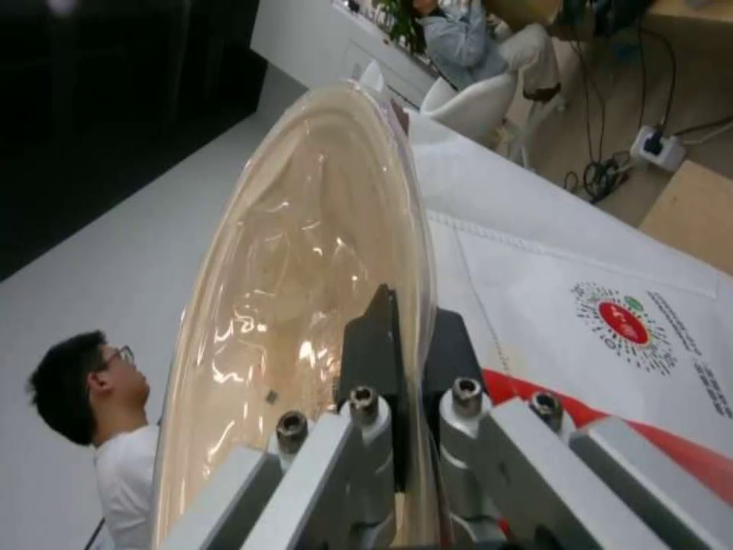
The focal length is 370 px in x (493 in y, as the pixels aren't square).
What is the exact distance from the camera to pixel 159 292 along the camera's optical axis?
3.293 metres

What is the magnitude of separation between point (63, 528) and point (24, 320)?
1.266 meters

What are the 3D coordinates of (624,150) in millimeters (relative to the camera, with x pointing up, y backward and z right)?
(406, -1559, 1091)

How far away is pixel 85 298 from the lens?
2952 millimetres

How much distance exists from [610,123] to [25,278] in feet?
12.958

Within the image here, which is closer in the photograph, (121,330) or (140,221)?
(121,330)

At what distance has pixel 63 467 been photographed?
7.342 feet

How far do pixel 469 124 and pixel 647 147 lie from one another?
1064 millimetres

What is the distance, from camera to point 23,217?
3.083 metres

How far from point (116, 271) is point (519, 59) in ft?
11.022

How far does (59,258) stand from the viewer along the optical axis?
3.057 meters

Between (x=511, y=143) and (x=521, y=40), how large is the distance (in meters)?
0.537

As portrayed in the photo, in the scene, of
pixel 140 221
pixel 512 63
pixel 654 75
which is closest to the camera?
pixel 654 75

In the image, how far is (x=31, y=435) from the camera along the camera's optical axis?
2262mm

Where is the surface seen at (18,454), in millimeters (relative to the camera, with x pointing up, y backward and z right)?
(-779, -2183, -2052)

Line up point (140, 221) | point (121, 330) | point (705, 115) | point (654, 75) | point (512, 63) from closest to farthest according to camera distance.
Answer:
point (705, 115), point (654, 75), point (512, 63), point (121, 330), point (140, 221)

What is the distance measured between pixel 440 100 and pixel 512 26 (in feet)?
1.652

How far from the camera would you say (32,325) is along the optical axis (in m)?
2.655

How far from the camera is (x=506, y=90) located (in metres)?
2.235

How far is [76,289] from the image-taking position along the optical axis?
9.719 feet

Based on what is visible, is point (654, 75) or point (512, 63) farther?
point (512, 63)

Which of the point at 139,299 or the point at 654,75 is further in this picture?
the point at 139,299

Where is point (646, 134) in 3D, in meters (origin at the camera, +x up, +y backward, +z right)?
(0.418, -1.422, 1.082)
